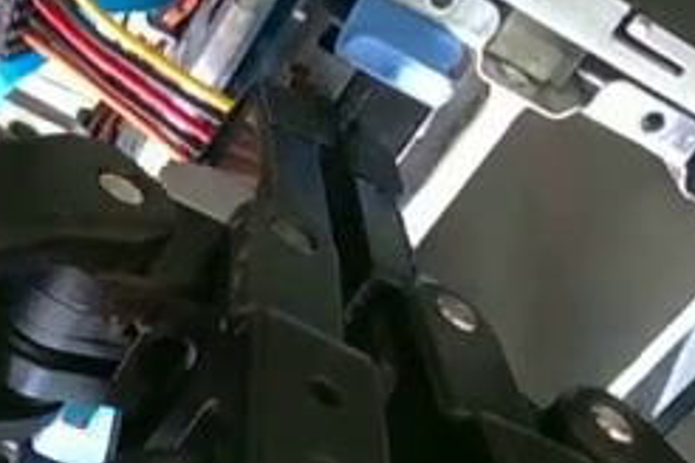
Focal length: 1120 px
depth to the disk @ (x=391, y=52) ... 15.1 cm
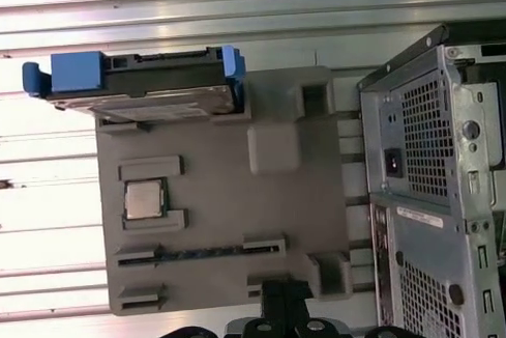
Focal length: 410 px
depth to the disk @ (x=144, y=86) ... 22.3 cm
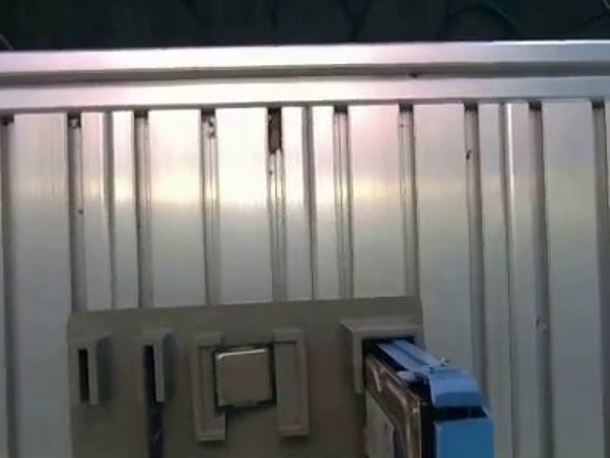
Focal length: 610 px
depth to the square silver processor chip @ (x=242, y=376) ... 34.2 cm
